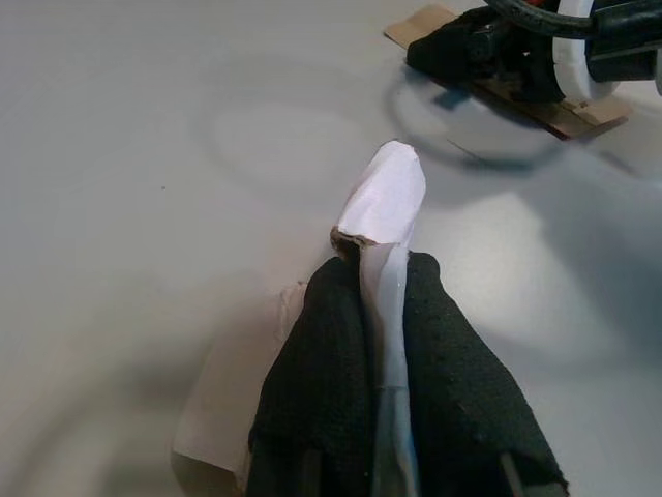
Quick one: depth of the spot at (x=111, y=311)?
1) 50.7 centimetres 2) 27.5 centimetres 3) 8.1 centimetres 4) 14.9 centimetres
4) 14.9 centimetres
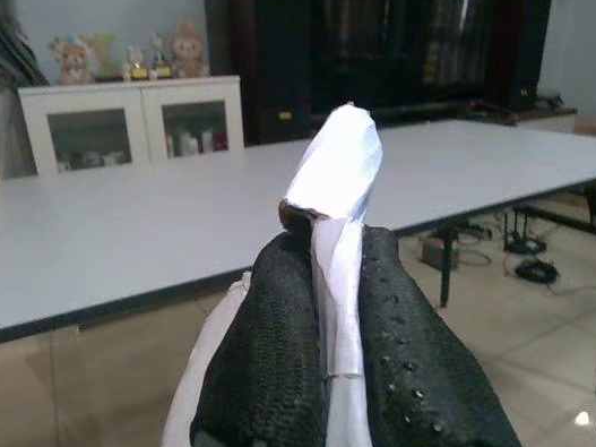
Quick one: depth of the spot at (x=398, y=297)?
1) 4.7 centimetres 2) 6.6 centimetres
2) 6.6 centimetres
